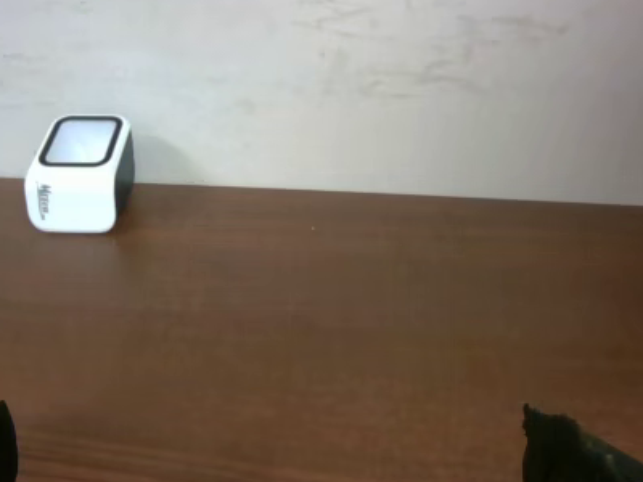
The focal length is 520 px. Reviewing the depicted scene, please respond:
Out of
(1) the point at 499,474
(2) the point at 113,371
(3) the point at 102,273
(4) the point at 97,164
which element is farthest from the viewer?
(4) the point at 97,164

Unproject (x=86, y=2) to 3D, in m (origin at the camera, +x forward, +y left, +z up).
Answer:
(0.536, 0.253, 0.258)

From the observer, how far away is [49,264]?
0.45 meters

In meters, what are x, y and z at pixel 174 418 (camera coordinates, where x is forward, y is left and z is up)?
(0.309, 0.090, -0.109)

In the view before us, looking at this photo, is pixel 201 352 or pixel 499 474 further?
pixel 201 352

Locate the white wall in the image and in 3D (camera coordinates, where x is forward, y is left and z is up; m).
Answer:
(391, 60), at (0.568, -0.072, 0.191)

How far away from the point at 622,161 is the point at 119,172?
1.801 feet

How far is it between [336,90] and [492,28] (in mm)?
166

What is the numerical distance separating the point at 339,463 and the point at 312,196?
37.0 centimetres

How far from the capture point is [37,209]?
48.8 cm

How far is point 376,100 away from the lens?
0.59m

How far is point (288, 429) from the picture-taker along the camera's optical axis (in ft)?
1.02

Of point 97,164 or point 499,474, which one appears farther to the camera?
point 97,164

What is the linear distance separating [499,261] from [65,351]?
386mm

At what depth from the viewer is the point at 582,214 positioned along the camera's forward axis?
2.018ft

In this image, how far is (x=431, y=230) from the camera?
0.56m

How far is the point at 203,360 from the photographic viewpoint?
35.6cm

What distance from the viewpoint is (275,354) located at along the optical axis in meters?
0.37
